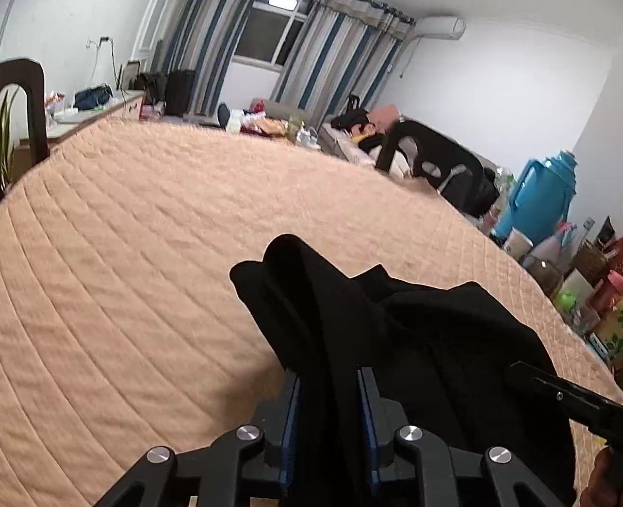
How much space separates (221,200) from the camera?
1.126ft

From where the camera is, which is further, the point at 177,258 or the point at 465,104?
the point at 465,104

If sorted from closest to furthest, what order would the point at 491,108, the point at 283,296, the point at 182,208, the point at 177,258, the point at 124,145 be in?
the point at 283,296, the point at 177,258, the point at 182,208, the point at 124,145, the point at 491,108

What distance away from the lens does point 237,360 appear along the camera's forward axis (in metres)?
0.183

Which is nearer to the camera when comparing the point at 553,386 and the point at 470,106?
the point at 553,386

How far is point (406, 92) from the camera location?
11.574 feet

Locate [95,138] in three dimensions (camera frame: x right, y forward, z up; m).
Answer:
(-0.375, 0.394, 0.217)

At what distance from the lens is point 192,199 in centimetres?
32.5

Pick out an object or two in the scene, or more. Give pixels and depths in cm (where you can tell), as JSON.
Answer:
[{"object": "quilted peach tabletop", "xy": [138, 278], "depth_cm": 20.6}, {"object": "black pants", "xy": [429, 332]}]

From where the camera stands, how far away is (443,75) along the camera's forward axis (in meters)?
2.954

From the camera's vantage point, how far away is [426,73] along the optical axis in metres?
3.212

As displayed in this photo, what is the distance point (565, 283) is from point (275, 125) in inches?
66.15

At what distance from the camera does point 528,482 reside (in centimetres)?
4.2

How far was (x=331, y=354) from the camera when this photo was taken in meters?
0.109

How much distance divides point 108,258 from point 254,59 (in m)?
4.346

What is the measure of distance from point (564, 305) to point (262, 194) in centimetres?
68.0

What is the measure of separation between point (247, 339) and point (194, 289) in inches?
2.35

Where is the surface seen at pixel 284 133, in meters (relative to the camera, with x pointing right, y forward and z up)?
(-0.174, 1.756, 0.753)
